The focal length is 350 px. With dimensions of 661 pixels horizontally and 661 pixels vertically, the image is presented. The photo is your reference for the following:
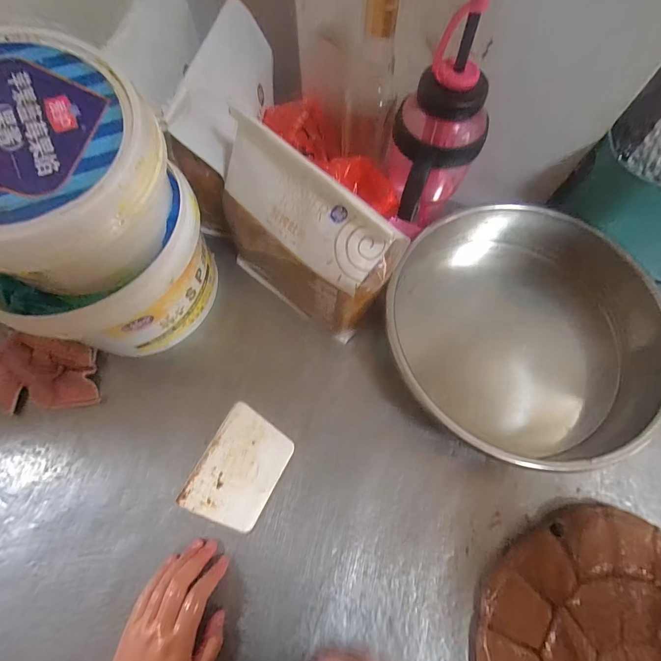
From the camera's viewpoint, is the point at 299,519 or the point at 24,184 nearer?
the point at 24,184

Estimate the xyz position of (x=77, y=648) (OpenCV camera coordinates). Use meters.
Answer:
(-0.259, 0.326, 0.358)

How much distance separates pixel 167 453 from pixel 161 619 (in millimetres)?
160

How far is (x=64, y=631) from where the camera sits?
365mm

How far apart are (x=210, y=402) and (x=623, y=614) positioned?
1.602 feet

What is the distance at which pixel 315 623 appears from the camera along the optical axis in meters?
0.36

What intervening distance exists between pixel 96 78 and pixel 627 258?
0.60m

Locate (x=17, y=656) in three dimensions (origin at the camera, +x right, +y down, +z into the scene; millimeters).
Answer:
(-322, 335, 359)

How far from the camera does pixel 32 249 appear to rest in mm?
266

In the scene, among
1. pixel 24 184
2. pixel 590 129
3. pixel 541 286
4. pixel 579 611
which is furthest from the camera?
pixel 541 286

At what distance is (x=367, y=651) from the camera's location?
357 mm

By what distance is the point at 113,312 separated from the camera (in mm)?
337

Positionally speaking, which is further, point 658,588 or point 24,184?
point 658,588

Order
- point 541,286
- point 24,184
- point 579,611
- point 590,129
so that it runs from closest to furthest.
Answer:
point 24,184 < point 579,611 < point 590,129 < point 541,286

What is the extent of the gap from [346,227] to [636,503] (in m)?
0.46

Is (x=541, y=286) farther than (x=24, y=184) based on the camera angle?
Yes

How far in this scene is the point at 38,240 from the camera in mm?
261

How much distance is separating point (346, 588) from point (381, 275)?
34.0 cm

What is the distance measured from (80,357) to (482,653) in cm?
55.9

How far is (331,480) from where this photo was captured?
0.42 meters

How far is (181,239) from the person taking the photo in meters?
0.36

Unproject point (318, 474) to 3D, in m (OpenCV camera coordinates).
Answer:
(-0.014, 0.172, 0.418)

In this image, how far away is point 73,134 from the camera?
279 mm
